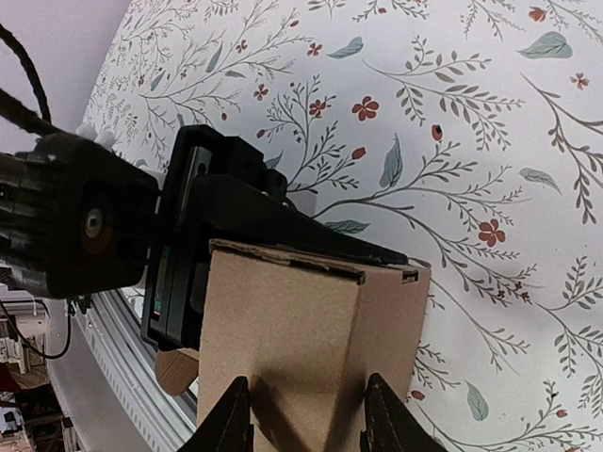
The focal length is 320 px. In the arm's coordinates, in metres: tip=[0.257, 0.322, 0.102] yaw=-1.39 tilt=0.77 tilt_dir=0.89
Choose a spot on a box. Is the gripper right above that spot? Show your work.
Box: at (302, 324)
Where the gripper would land: (306, 389)
Error right in the image ≈ 0.006 m
Error up in the image ≈ 0.024 m
Image right, in the arm's axes = (cos(yaw), sin(yaw)) = (cos(-1.39), sin(-1.39)) = (0.180, -0.984)
Image up, in the arm's axes = (-sin(yaw), cos(yaw)) = (0.984, 0.180)
Move = error right × image right + error up × image up = 0.006 × (0.180, -0.984) + 0.024 × (0.984, 0.180) = (0.025, -0.002) m
Target = tip + move = (0.257, 0.322) + (0.025, -0.002) = (0.282, 0.320) m
Length of the move = √(0.025² + (-0.002)²) = 0.025 m
Lined up (within 0.02 m)? 0.025 ≥ 0.02, so no
